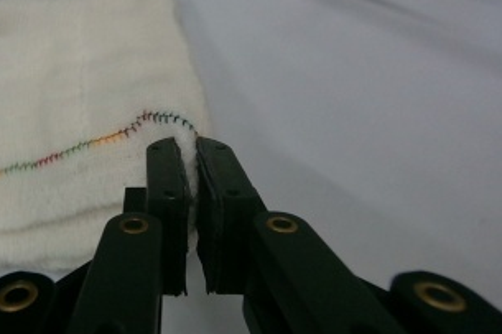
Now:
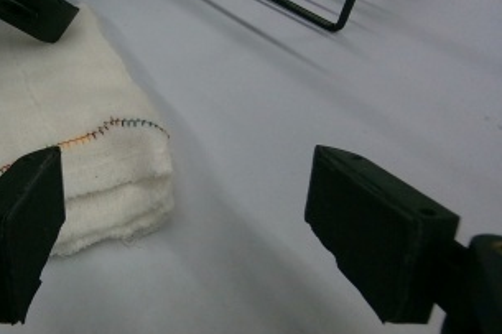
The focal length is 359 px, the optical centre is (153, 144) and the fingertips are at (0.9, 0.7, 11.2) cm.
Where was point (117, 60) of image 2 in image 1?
[181, 45]
